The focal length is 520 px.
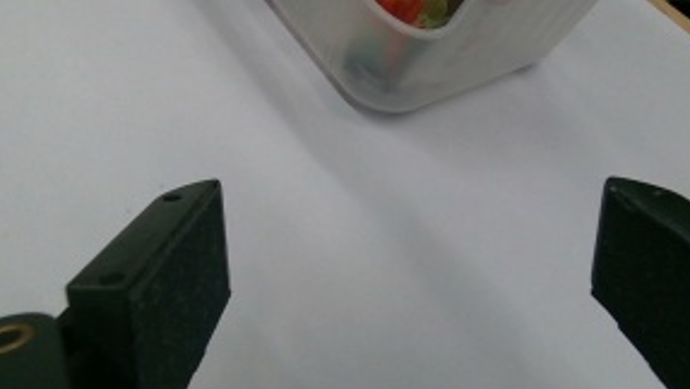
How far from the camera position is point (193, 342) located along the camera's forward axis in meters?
0.08

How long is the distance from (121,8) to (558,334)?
0.21 metres

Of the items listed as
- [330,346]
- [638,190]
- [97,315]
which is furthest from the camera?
[330,346]

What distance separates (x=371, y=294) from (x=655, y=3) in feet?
1.26

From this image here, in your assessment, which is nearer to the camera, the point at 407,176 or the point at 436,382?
the point at 436,382

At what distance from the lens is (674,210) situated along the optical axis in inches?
3.16

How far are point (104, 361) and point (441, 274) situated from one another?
13.3 centimetres

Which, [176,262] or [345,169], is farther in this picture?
[345,169]

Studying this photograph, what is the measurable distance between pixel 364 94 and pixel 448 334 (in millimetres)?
95

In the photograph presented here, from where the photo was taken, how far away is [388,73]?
0.19 m

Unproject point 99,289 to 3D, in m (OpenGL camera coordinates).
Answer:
(-0.029, -0.011, -0.064)

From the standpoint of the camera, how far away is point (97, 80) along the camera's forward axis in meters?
0.19

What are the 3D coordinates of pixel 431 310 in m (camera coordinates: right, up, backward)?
(0.029, -0.039, -0.174)

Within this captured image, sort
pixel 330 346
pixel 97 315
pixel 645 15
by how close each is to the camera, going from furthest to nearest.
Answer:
1. pixel 645 15
2. pixel 330 346
3. pixel 97 315

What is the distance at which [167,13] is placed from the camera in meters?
0.22

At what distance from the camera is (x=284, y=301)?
16.3 centimetres

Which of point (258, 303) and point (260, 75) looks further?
point (260, 75)

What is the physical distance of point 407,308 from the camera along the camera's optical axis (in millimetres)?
172

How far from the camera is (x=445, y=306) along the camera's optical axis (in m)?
0.18

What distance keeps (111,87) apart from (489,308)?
0.15 meters

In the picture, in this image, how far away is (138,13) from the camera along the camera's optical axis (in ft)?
0.70

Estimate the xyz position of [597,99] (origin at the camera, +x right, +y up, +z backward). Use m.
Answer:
(0.133, 0.050, -0.267)
